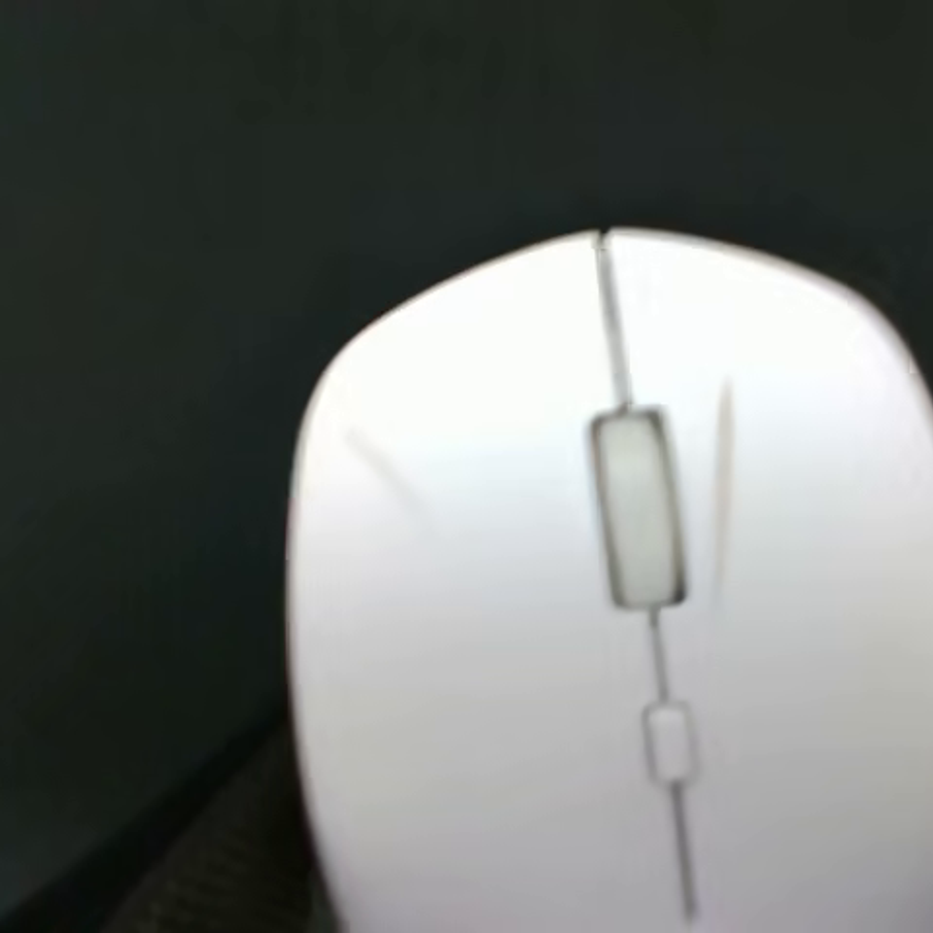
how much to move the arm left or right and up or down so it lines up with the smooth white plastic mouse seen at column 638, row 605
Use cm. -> 0.1 left / 3.1 up
